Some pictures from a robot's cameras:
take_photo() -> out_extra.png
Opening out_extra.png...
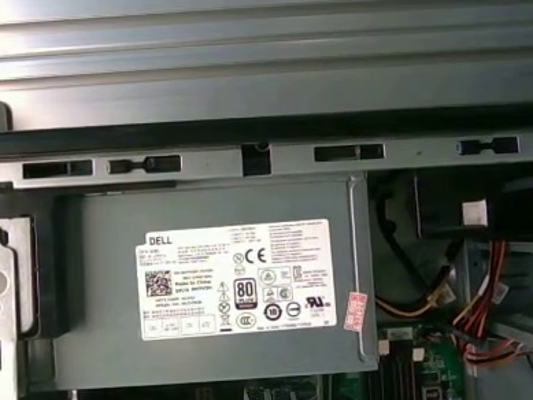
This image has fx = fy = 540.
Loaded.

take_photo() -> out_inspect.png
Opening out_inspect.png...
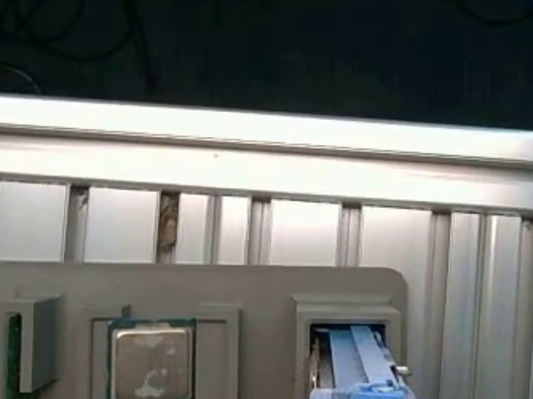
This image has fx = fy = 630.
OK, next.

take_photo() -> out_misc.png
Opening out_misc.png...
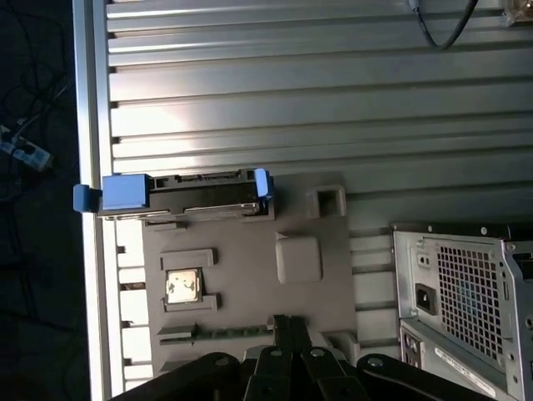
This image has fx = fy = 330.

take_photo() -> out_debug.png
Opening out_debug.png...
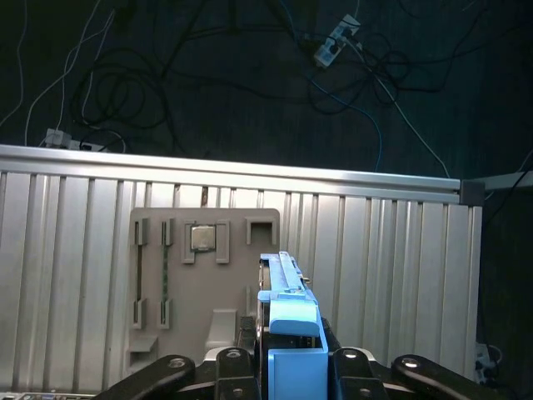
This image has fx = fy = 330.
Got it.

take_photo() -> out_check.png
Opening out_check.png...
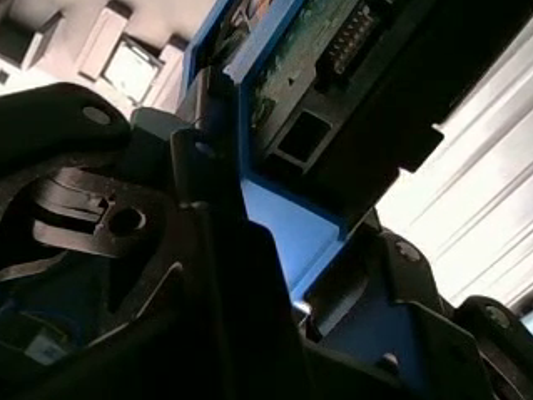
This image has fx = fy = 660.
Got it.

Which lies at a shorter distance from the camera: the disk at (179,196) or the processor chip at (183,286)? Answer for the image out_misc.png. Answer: The disk.
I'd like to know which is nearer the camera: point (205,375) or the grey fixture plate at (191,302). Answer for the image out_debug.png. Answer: Point (205,375).
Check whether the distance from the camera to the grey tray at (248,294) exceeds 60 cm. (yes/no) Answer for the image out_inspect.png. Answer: No.
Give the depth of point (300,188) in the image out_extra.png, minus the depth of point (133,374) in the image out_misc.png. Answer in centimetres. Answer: -13.0 cm.
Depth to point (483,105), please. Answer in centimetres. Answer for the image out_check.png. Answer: Around 47.4 cm.
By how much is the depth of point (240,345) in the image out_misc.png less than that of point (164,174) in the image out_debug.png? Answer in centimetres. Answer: 13.8 cm.
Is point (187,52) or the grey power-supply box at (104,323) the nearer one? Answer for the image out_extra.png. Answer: The grey power-supply box at (104,323).
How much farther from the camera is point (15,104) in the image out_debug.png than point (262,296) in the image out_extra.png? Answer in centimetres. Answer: 106.0 cm.
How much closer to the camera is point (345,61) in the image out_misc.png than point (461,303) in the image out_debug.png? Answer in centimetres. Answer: 12.3 cm.
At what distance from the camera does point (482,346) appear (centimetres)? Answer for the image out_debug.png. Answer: Around 129.6 cm.
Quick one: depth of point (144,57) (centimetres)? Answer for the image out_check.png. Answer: Around 44.3 cm.
